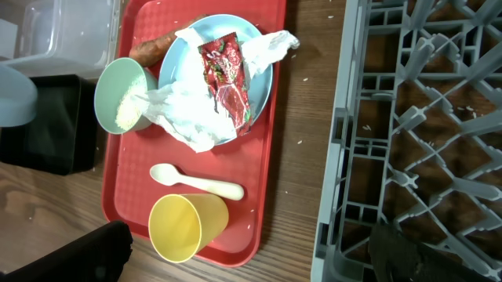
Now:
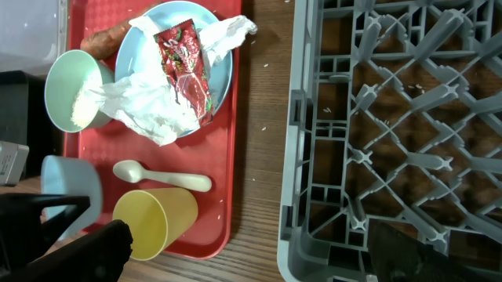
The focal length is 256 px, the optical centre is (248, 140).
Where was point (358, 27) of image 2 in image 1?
[404, 45]
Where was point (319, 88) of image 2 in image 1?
[360, 105]
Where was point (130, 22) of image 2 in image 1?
[176, 33]
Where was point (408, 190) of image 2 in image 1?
[452, 217]
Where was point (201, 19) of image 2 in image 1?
[243, 32]
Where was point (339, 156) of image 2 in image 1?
[377, 175]
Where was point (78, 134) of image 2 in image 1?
[120, 136]
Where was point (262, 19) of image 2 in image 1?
[304, 34]
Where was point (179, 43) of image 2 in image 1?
[221, 55]
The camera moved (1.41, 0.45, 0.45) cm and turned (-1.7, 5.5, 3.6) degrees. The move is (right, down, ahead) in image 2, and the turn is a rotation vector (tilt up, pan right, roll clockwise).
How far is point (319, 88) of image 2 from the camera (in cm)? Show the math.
Match in image 1: (360, 105)
Lens distortion: small
Corrected for the turn = (360, 105) rotated by (1.7, -5.5, -3.6) degrees = (330, 93)
Shift in x = 330 − 319 = 11 px
Pixels from centre = 330 − 248 = 82 px
Depth = (focal length × move right − pixels from centre × move ahead) / shift = (256 × 1.41 − 82 × 0.45) / 11 = (360.96 − 36.9) / 11 = 324.06 / 11 = 29.5 cm
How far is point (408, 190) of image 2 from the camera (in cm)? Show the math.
Match in image 1: (452, 217)
Lens distortion: small
Corrected for the turn = (452, 217) rotated by (1.7, -5.5, -3.6) degrees = (417, 193)
Shift in x = 417 − 408 = 9 px, too small to triangulate
Depth ≈ 26.7 cm
